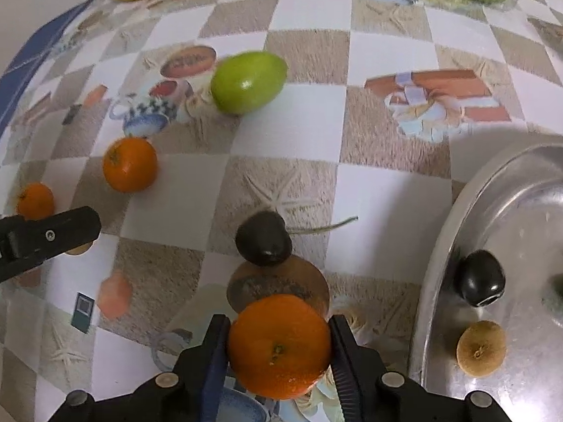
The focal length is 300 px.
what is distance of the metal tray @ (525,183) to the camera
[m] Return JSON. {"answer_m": 0.125}
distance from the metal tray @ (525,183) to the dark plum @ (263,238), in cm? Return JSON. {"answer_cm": 15.0}
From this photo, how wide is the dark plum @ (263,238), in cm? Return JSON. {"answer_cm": 2.5}
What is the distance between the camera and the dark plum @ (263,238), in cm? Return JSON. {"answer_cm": 14.3}
